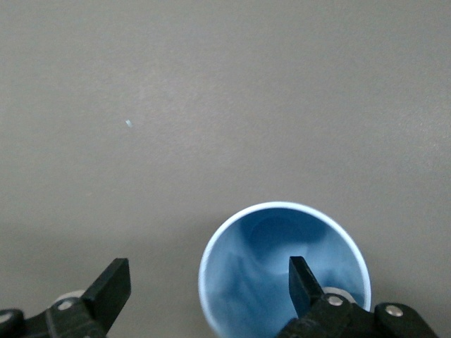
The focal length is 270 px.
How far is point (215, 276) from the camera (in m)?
0.168
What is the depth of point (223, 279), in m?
0.176
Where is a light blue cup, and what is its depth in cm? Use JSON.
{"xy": [246, 303], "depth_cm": 17.9}
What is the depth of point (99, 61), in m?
0.270
